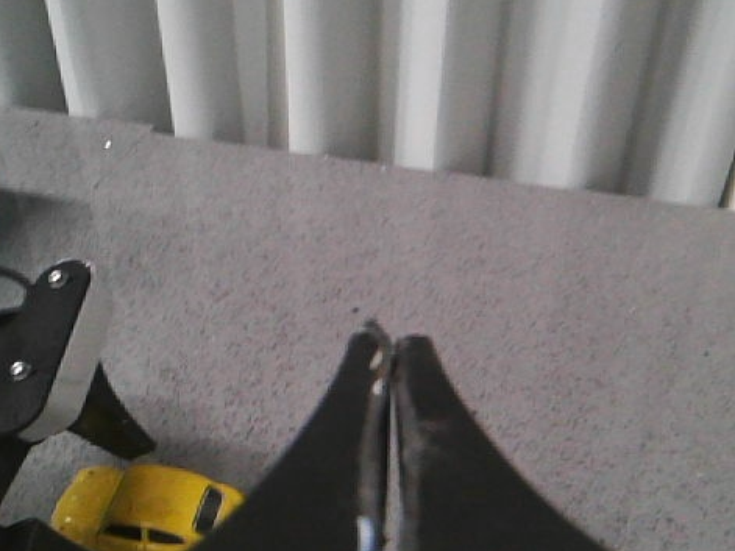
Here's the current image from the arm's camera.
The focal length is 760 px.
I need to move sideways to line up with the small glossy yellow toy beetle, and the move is 124mm left.
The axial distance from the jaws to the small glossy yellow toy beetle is 204mm.
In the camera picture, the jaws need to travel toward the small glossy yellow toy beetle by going down.
